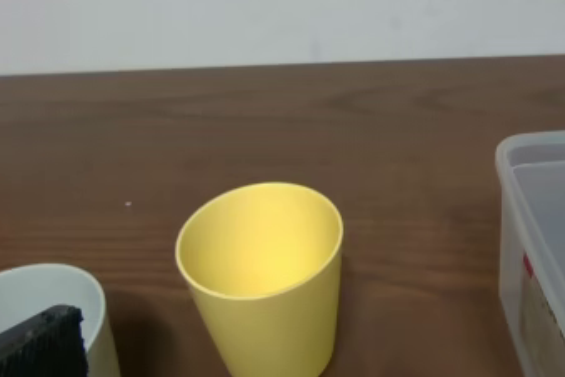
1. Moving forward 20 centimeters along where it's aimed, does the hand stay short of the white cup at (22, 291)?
nope
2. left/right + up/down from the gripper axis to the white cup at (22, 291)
left by 143 millimeters; down by 96 millimeters
